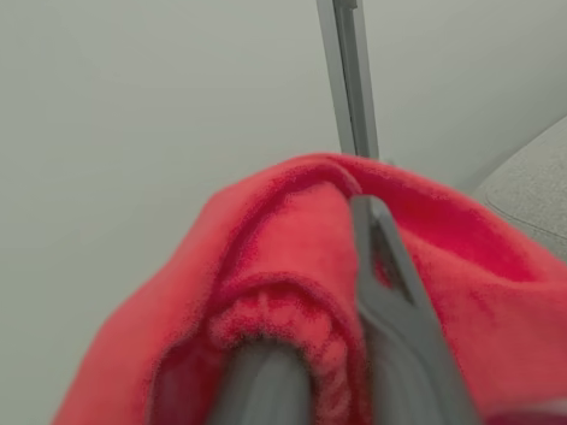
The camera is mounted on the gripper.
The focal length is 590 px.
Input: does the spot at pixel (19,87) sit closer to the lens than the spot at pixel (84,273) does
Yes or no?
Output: yes
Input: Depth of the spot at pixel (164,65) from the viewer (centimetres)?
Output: 60.0
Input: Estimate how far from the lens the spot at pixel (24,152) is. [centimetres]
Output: 54.9
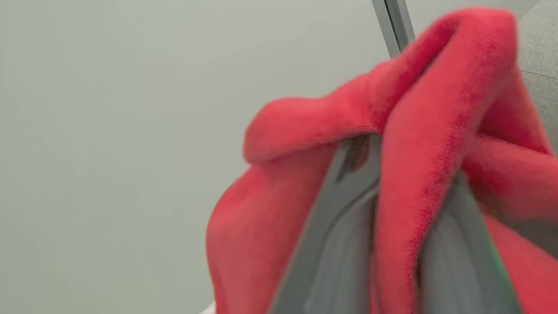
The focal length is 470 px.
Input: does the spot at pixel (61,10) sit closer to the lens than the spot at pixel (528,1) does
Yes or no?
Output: yes
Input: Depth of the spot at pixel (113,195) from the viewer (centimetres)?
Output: 61.1
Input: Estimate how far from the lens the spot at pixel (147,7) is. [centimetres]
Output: 55.6
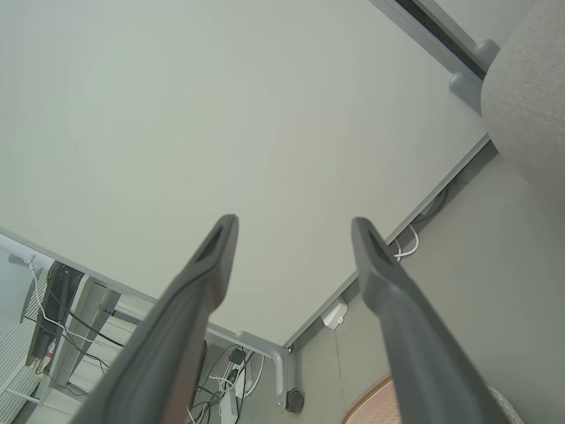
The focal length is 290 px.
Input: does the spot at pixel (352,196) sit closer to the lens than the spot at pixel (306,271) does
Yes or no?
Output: yes
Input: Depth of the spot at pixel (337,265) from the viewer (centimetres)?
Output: 84.3
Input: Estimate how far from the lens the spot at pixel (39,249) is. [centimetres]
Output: 83.3
